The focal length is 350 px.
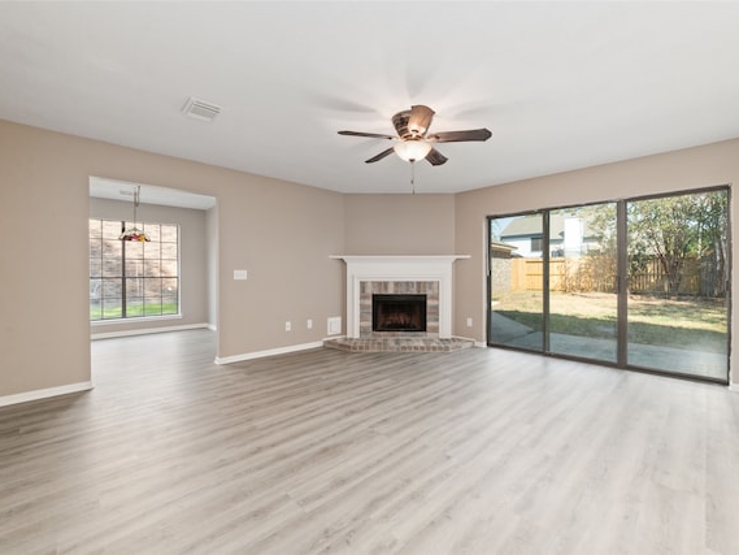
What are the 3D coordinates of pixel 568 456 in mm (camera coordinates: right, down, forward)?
(1305, 1173, 2245)

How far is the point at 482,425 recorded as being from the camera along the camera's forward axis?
2.71 metres

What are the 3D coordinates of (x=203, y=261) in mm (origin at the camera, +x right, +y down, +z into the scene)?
(-3696, -348, 7908)

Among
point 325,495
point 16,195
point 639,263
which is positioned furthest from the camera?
point 639,263

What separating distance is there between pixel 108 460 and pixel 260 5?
2837 mm

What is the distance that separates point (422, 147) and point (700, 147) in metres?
3.23

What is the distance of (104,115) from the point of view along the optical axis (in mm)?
3082

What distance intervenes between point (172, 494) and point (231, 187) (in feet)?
12.3

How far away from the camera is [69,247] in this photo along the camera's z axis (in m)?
3.57

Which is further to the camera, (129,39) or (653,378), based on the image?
(653,378)

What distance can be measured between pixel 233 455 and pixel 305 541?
963mm

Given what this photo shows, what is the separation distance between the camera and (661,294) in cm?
403

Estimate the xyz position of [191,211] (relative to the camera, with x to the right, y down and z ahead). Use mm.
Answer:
(-3852, -1440, 7705)

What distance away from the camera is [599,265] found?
449 centimetres

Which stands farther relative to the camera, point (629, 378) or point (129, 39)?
point (629, 378)

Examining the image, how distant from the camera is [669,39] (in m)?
1.99

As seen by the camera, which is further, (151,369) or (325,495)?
(151,369)

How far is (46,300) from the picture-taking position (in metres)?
3.45

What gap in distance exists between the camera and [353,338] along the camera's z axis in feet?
18.9

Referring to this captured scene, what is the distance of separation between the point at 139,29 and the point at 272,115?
1.14 metres

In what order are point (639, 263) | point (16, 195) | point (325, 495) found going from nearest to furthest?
point (325, 495), point (16, 195), point (639, 263)

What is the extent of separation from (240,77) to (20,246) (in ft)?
8.88

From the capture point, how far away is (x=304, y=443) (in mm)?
2464
